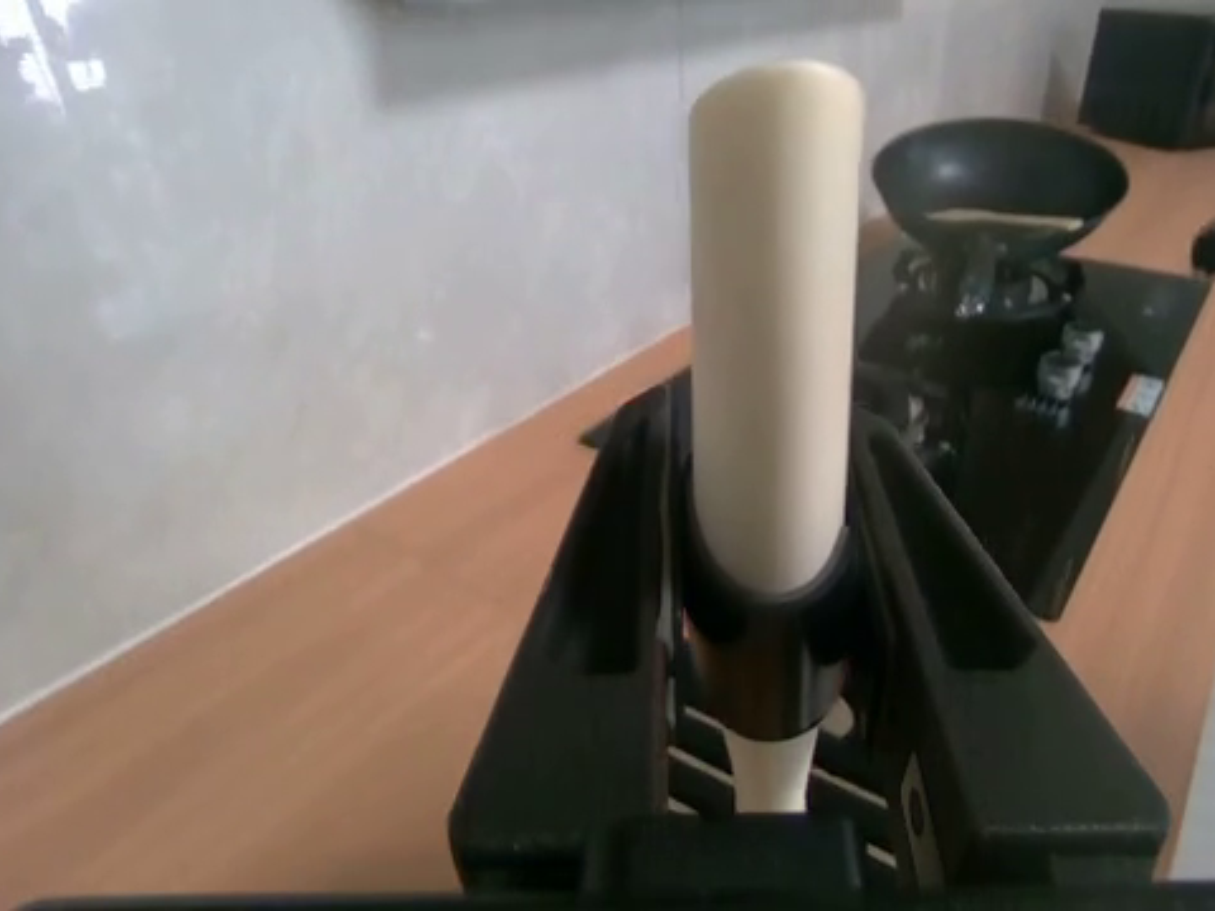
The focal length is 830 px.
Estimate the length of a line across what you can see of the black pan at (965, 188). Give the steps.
Real span ≈ 26.5 cm
Opposite edges: (877, 188), (1127, 188)
Span in pixels = 1127 - 877 = 250 px
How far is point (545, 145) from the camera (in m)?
0.67
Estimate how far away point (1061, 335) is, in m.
0.79
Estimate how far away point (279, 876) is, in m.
0.41
